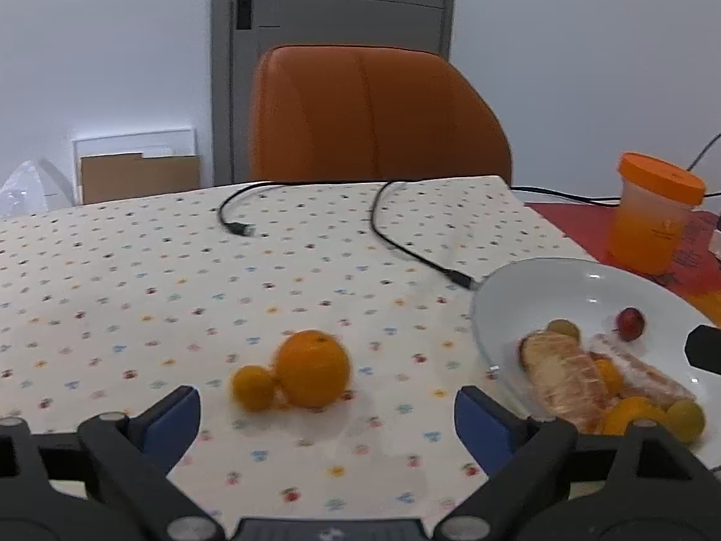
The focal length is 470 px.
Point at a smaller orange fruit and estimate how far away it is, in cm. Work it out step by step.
Pixel: (255, 387)
Edge pixels: (253, 365), (253, 413)
Apparent size = 413 − 365 = 48 px
Physical size ≈ 2.6 cm
Distance from the camera = focal length × physical size / apparent size = 470 × 2.6 / 48 = 25.5 cm
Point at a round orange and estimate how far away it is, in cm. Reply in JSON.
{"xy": [313, 369], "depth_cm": 23.3}
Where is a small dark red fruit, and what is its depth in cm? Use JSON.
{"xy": [630, 323], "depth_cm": 28.2}
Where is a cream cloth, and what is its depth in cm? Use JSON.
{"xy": [84, 315], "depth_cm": 30.3}
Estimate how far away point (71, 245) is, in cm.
38.9
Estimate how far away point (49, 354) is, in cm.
26.4
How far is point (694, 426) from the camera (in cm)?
18.6
